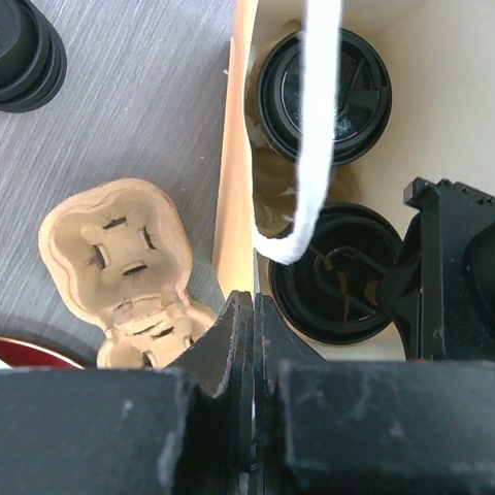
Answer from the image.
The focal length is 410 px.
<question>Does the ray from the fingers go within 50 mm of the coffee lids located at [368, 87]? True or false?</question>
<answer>False.</answer>
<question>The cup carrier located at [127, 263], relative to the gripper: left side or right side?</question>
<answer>Left, that's it.</answer>
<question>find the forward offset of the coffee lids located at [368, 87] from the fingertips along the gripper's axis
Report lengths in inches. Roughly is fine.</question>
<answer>The coffee lids located at [368, 87] is 7 in ahead.</answer>
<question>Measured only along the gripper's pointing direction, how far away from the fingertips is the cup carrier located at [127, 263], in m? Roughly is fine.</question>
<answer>0.14 m more.</answer>
